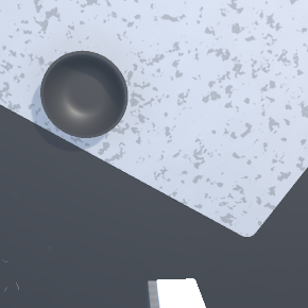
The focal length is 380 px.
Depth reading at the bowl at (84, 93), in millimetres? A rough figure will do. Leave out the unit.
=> 391
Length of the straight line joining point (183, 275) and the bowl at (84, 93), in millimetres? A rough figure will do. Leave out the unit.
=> 256
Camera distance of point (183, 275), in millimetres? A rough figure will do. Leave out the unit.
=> 477
